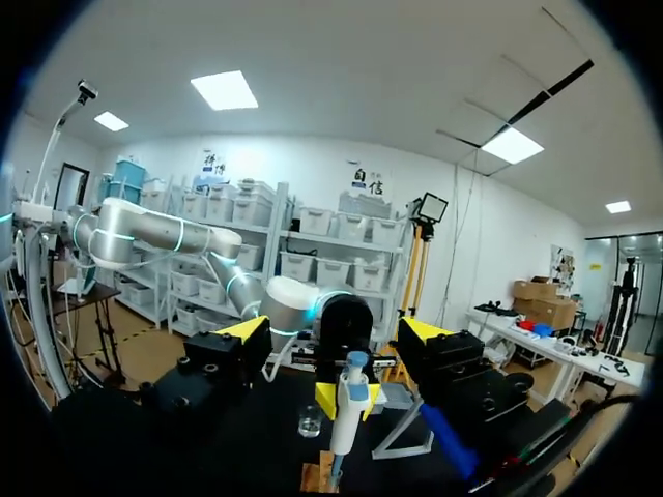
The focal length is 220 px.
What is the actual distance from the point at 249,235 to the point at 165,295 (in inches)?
54.01

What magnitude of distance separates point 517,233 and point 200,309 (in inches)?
175.89

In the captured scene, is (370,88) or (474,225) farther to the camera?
(474,225)

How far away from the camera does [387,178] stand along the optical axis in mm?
2477

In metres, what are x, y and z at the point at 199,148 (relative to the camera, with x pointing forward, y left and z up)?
(2.464, 1.944, 1.334)

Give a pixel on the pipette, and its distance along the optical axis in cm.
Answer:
(351,402), 13.8 cm

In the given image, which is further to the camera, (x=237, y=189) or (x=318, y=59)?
(x=237, y=189)

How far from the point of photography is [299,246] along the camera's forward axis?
2.302 metres

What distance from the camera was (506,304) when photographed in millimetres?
2456

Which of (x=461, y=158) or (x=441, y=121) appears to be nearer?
(x=441, y=121)

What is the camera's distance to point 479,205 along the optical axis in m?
2.508

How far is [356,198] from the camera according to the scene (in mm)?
2444

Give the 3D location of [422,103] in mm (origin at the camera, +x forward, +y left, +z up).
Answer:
(1541, -763, 1233)

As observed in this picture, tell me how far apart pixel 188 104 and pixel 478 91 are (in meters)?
2.970

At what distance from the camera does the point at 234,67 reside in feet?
4.214

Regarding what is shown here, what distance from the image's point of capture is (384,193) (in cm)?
246.6

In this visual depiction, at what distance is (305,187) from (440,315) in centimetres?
226.8

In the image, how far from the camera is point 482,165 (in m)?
2.297
